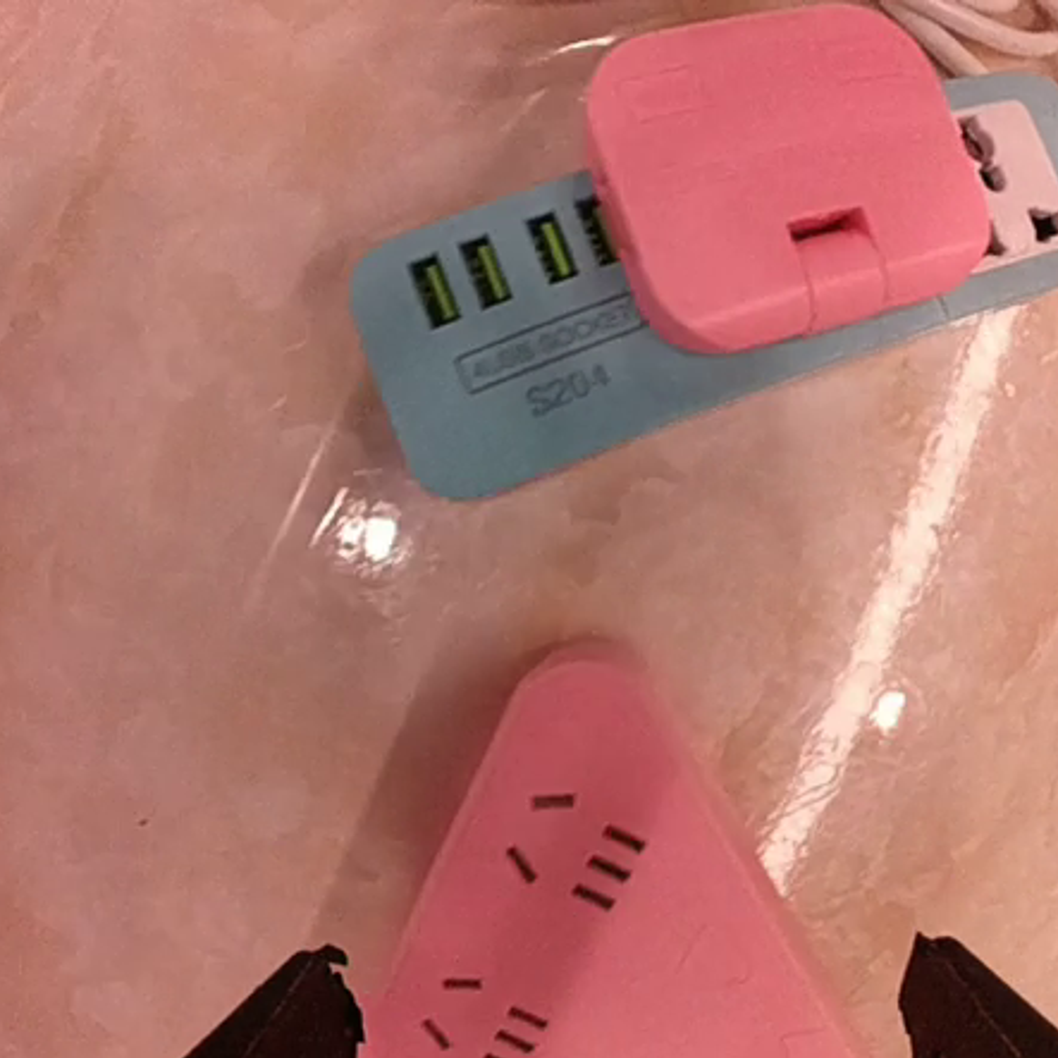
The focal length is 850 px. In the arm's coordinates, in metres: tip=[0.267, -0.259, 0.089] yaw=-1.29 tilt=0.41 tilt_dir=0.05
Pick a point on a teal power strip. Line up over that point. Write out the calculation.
Teal power strip: at (519, 359)
Spot straight below the gripper: (594, 848)
Offset right in the picture ≈ -0.010 m
Offset up in the picture ≈ 0.084 m
Picture right, in the arm's axes = (cos(yaw), sin(yaw)) = (cos(-1.29), sin(-1.29)) = (0.277, -0.961)
Picture up, in the arm's axes = (-sin(yaw), cos(yaw)) = (0.961, 0.277)
Move = offset right × picture right + offset up × picture up = -0.010 × (0.277, -0.961) + 0.084 × (0.961, 0.277) = (0.078, 0.033) m
Goal = tip + move = (0.267, -0.259) + (0.078, 0.033) = (0.345, -0.226) m
Length of the move = √(0.078² + 0.033²) = 0.085 m
Lined up to begin with (within 0.02 m)? 0.085 ≥ 0.02, so no
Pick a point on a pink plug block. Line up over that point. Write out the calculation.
Pink plug block: at (789, 185)
Spot straight below the gripper: (594, 848)
Offset right in the picture ≈ 0.033 m
Offset up in the picture ≈ 0.111 m
Picture right, in the arm's axes = (cos(yaw), sin(yaw)) = (cos(-1.29), sin(-1.29)) = (0.277, -0.961)
Picture up, in the arm's axes = (-sin(yaw), cos(yaw)) = (0.961, 0.277)
Move = offset right × picture right + offset up × picture up = 0.033 × (0.277, -0.961) + 0.111 × (0.961, 0.277) = (0.116, -0.001) m
Goal = tip + move = (0.267, -0.259) + (0.116, -0.001) = (0.383, -0.260) m
Length of the move = √(0.116² + (-0.001)²) = 0.116 m
Lined up to begin with (within 0.02 m)? 0.116 ≥ 0.02, so no
